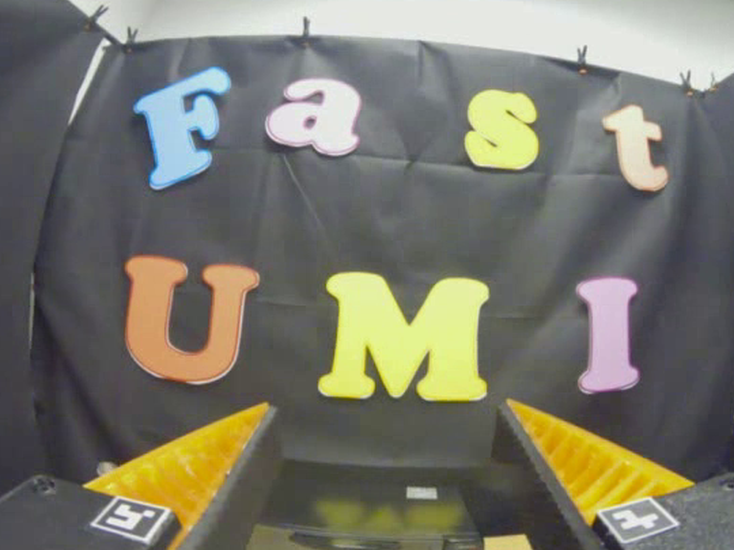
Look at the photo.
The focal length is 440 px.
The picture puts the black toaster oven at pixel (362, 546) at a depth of 18.0 inches.
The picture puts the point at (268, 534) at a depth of 18.8 inches.
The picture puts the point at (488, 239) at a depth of 37.4 inches.
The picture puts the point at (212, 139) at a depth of 38.0 inches.
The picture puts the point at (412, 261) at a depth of 36.8 inches.
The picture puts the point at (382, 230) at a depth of 37.1 inches.
